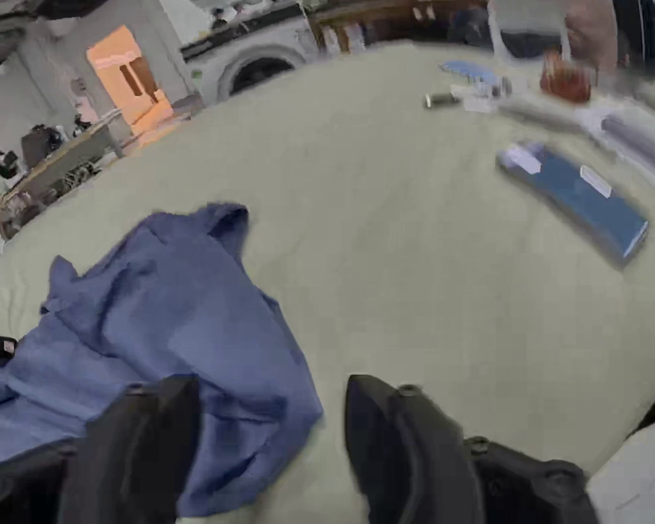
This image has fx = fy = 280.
Input: What distance separates the surface at [304, 431] from the surface at [330, 28], in m? Format: JSON
Output: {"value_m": 1.457}
Input: In terms of depth, which comes first from the camera: the surface at [228, 275] or the surface at [129, 224]? Format: JSON
Output: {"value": "surface at [228, 275]"}
Input: How much extra depth does the surface at [131, 213] have over the surface at [268, 313], in m? Format: JSON
Output: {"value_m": 0.187}
Input: How far is the surface at [304, 431] from me, looking through this camera, in m? Format: JSON
Output: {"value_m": 0.121}
